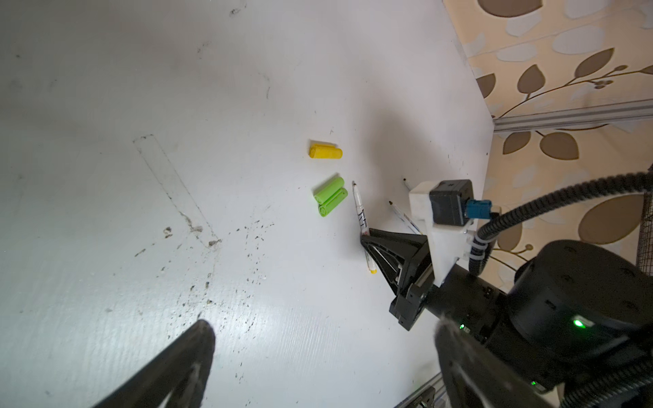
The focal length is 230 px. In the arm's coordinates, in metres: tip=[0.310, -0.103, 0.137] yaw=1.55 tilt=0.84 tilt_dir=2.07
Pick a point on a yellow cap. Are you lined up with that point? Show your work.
Yellow cap: at (320, 150)
Where the gripper would land, going straight down: (214, 261)
Error right in the image ≈ 0.102 m
Error up in the image ≈ 0.090 m
Image right, in the arm's axes = (cos(yaw), sin(yaw)) = (cos(1.55), sin(1.55)) = (0.021, 1.000)
Image up, in the arm's axes = (-sin(yaw), cos(yaw)) = (-1.000, 0.021)
Move = error right × image right + error up × image up = 0.102 × (0.021, 1.000) + 0.090 × (-1.000, 0.021) = (-0.088, 0.104) m
Goal = tip + move = (0.310, -0.103) + (-0.088, 0.104) = (0.222, 0.001) m
Distance to move = √((-0.088)² + 0.104²) = 0.136 m
Lined up (within 0.02 m)? 0.136 ≥ 0.02, so no
